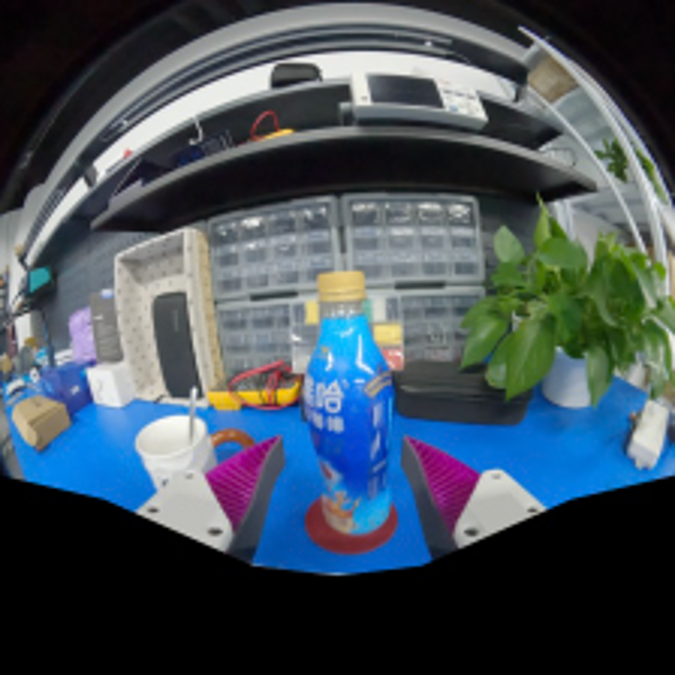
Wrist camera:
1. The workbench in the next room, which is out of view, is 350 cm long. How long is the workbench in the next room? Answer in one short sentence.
The workbench in the next room is 350 cm long.
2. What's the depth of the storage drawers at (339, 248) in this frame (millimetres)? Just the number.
469
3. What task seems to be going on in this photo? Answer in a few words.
Picking up or placing a bottle
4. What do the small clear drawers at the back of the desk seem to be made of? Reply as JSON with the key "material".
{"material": "plastic"}
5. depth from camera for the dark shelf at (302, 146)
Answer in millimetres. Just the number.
322
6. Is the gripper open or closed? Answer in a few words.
The gripper is open
